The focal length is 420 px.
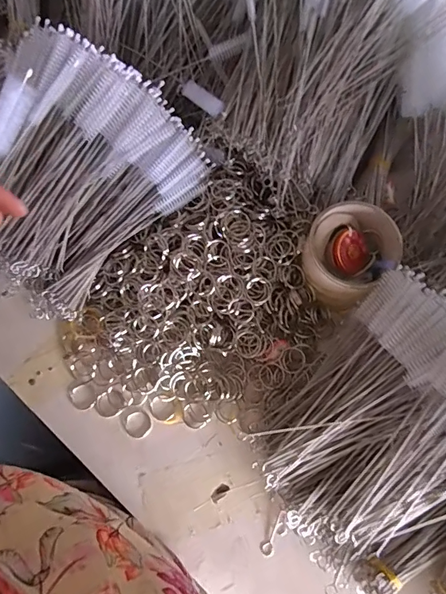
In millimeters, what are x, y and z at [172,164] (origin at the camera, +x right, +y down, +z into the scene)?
(-47, -123, 394)

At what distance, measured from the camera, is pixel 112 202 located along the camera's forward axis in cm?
40.4

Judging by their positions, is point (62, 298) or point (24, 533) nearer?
point (24, 533)

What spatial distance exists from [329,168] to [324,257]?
3.59 inches

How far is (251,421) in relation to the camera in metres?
0.404

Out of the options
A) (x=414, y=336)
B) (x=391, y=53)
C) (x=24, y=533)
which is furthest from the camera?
(x=391, y=53)

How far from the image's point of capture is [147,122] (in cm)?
37.3

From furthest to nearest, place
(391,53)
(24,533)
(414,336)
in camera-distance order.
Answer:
(391,53)
(414,336)
(24,533)

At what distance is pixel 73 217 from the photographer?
15.62 inches

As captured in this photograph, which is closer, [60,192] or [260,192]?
[60,192]

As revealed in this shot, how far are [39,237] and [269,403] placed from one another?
0.869 ft

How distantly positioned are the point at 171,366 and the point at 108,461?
10.6 cm

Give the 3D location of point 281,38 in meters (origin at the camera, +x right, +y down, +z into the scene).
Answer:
(0.054, -0.239, 0.391)

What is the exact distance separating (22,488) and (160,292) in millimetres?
196

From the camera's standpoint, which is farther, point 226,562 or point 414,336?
point 226,562

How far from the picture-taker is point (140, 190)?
0.402 meters

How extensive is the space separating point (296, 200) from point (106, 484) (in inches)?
12.79

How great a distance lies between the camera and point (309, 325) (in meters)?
0.418

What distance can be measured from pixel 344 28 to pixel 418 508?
0.396 metres

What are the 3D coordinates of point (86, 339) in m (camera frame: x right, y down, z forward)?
(-0.134, 0.042, 0.416)

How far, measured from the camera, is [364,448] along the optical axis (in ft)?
1.146

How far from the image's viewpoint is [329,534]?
0.362 meters

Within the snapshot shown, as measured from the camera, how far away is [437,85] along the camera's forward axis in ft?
1.199
